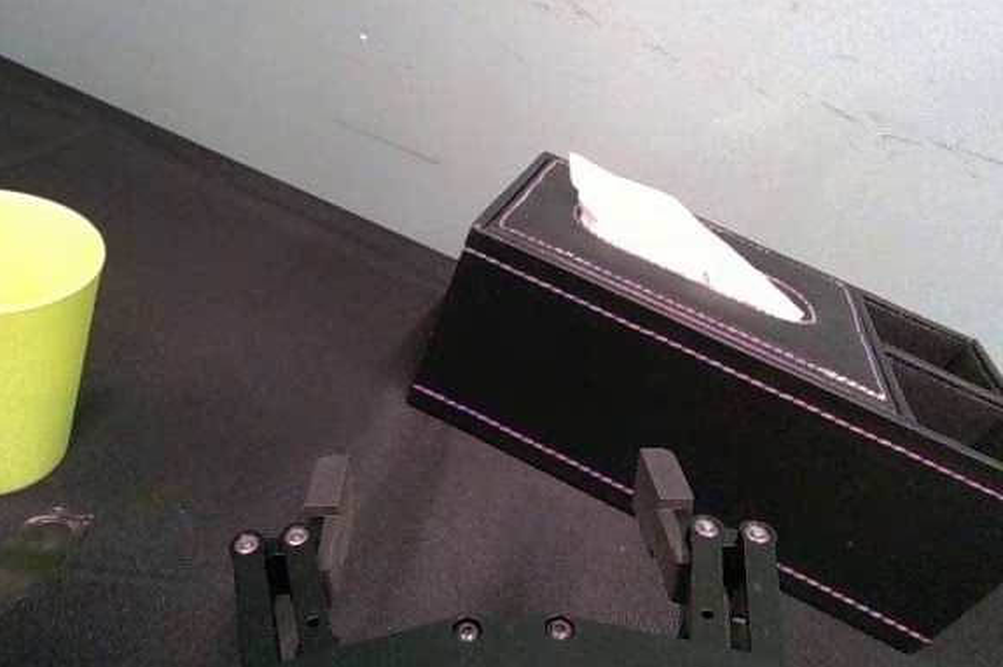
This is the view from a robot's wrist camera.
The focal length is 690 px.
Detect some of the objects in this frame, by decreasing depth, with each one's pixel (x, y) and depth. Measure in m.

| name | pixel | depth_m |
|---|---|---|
| white tissue | [650, 224] | 0.297 |
| black tissue box | [867, 430] | 0.244 |

